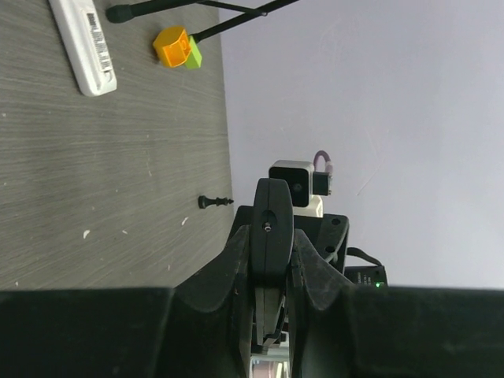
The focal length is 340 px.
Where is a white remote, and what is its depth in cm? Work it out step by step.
Position in the image: (76, 16)
Edges: (66, 50), (104, 38)
Span in pixels = √((104 − 66)² + (50 − 38)²) = 40 px
True span ≈ 3.8 cm
Depth = focal length × true span ÷ span in pixels = 340 × 3.8 ÷ 40 = 32.3 cm
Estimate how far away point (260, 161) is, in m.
0.847
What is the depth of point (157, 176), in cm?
48.7
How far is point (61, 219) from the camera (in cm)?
31.0
